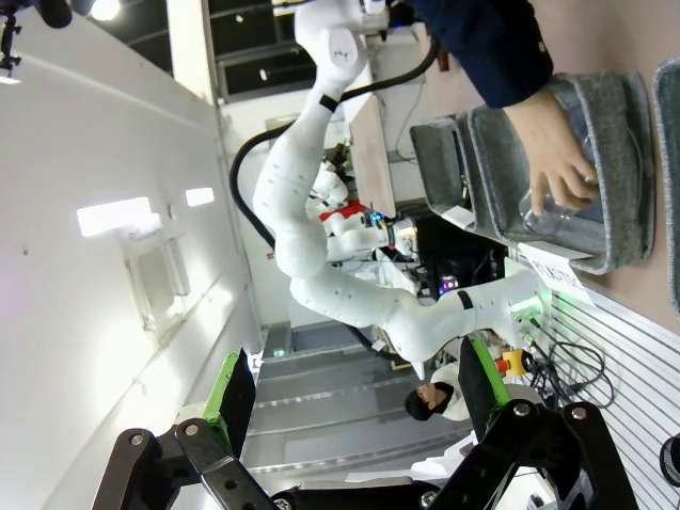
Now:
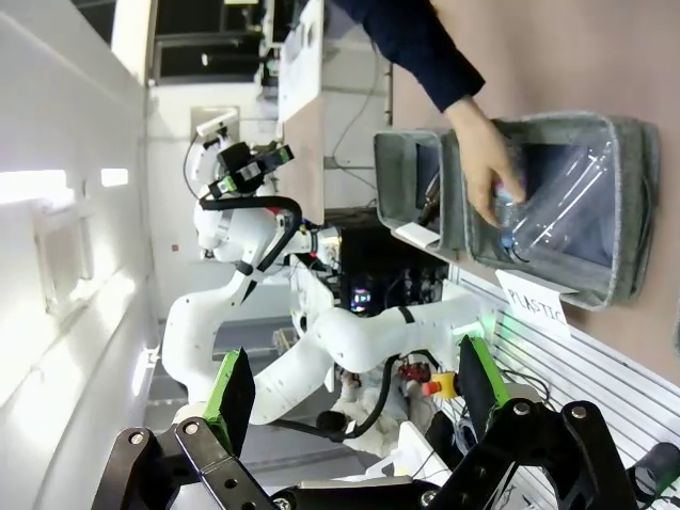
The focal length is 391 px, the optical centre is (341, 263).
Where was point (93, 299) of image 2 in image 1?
[191, 313]
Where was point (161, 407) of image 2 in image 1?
[267, 408]
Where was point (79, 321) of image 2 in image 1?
[178, 335]
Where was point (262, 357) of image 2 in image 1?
[358, 354]
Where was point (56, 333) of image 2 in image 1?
[155, 347]
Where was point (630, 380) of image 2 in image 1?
[674, 345]
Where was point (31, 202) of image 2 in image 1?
[118, 230]
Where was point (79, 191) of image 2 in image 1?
[165, 214]
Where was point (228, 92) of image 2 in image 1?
[298, 99]
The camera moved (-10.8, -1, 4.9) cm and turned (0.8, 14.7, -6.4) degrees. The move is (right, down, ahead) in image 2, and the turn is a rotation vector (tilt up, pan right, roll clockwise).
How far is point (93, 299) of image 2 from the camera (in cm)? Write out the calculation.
Same point in image 1: (191, 313)
Lens distortion: too large to triangulate
Depth ≈ 286.8 cm
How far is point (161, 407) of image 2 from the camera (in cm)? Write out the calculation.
Same point in image 1: (267, 408)
Lens distortion: too large to triangulate
Depth ≈ 395.6 cm
